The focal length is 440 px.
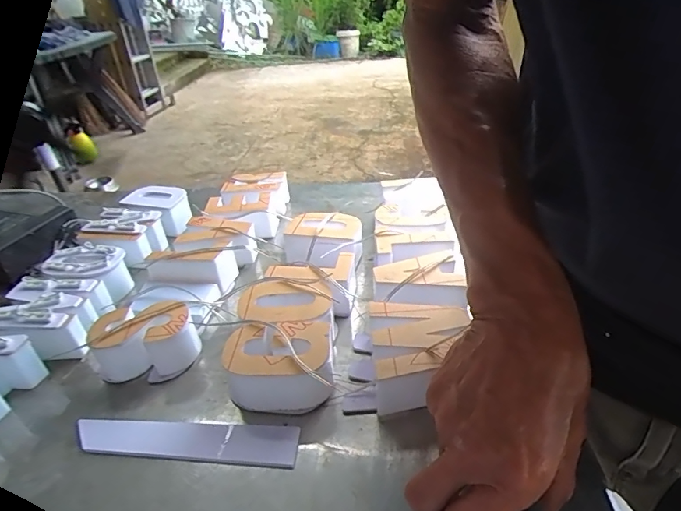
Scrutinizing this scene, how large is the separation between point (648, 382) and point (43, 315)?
50.1cm

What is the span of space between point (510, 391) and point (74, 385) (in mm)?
373

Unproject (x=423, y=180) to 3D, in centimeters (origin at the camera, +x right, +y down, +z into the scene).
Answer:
(10.7, -9.7, 57.1)

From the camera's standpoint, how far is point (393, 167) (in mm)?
2697

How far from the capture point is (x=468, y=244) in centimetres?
27.3

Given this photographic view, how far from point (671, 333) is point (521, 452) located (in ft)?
0.38

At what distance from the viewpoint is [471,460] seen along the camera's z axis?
22.4cm

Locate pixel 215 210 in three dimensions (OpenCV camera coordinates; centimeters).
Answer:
(-15.8, -5.7, 55.8)

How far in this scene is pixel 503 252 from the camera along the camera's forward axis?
25.7 cm

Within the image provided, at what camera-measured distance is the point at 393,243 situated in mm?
463

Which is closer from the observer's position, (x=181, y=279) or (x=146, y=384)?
(x=146, y=384)

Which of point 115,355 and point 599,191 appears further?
point 115,355

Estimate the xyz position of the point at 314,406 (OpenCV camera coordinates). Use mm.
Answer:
(-21, 121, 356)

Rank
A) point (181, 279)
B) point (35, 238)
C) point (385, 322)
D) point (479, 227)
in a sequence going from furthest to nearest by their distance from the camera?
1. point (35, 238)
2. point (181, 279)
3. point (385, 322)
4. point (479, 227)

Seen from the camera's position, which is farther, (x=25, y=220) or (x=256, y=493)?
(x=25, y=220)

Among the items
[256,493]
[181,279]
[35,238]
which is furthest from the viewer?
[35,238]

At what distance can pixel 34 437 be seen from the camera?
368 millimetres

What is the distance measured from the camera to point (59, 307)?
412 millimetres

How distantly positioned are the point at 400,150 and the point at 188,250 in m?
2.57

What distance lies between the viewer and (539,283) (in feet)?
0.80

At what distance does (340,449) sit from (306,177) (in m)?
2.36

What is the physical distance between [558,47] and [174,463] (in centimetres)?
34.9

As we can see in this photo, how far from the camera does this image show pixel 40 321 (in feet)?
1.30
